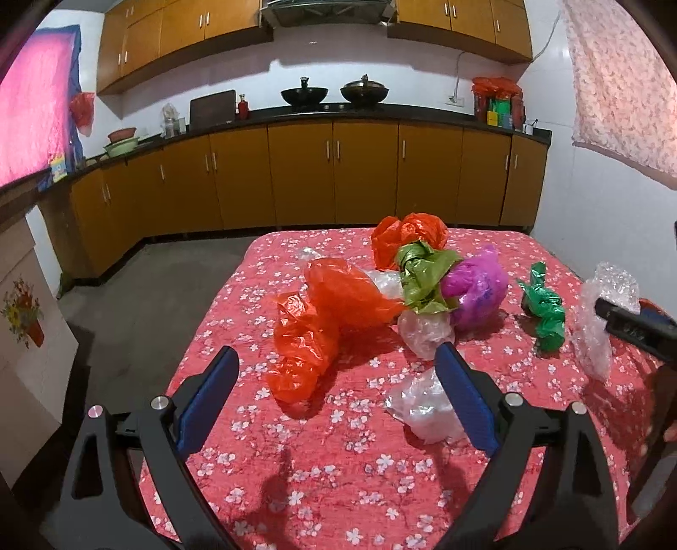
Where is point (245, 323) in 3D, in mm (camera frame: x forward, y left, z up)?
(256, 97, -49)

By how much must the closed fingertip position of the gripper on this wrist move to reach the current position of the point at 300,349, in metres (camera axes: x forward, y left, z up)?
(0.055, 0.028, -0.019)

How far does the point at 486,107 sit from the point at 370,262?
208.0 cm

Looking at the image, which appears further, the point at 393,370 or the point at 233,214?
the point at 233,214

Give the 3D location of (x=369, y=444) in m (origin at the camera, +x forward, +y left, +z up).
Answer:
(0.149, -0.021, -0.114)

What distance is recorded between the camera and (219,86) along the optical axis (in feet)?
5.016

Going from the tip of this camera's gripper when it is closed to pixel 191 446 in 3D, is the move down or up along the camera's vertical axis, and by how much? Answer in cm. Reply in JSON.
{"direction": "down", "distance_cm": 1.7}

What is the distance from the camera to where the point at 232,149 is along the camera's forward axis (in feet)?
4.442

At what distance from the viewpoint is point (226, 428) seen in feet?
0.512

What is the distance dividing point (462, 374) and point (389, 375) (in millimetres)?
124

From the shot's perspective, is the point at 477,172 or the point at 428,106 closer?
the point at 477,172

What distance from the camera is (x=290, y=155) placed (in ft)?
4.580

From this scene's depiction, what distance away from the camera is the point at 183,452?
2.02 inches

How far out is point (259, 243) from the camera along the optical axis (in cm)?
42.6

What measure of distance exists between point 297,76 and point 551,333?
2.139m

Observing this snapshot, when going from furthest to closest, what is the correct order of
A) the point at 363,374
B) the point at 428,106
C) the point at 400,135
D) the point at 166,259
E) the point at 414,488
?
the point at 428,106, the point at 166,259, the point at 400,135, the point at 363,374, the point at 414,488

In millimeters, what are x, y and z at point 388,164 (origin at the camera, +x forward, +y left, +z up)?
(1433, -294, 656)

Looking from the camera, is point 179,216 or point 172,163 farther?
point 179,216

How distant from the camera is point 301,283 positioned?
0.315 metres

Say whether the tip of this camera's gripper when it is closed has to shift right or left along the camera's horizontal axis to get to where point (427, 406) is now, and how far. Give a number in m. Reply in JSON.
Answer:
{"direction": "right", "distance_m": 0.053}

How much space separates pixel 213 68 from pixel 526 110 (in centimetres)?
257.1

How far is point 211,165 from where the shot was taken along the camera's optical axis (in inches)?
54.79

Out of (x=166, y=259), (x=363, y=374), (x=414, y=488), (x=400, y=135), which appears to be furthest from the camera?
(x=166, y=259)

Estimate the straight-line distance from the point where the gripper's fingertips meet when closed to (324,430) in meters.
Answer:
0.079

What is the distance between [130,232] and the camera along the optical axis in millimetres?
1470

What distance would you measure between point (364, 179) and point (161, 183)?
4.535 ft

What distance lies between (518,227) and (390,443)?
211.8cm
